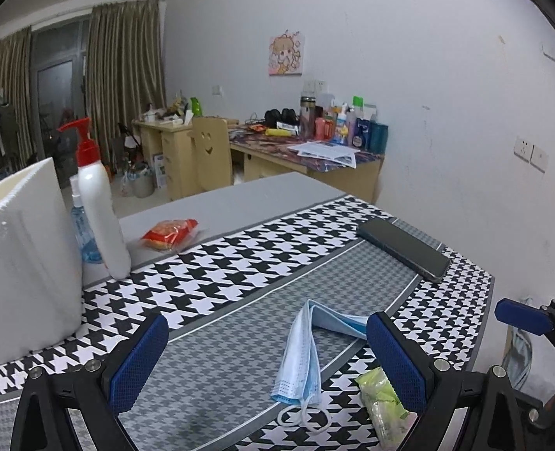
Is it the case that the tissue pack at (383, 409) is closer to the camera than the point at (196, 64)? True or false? true
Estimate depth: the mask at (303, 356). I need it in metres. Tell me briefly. Somewhere near 0.163m.
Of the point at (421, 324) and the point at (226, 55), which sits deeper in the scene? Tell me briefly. I think the point at (226, 55).
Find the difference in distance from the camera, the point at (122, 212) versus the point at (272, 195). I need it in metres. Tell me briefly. It's 1.417m deeper.
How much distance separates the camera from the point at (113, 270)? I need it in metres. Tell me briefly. It's roughly 0.242m from the lens.
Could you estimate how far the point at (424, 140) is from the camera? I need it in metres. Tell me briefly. Maybe 0.878m.
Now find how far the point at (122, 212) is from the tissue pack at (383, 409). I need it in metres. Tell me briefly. 2.362m
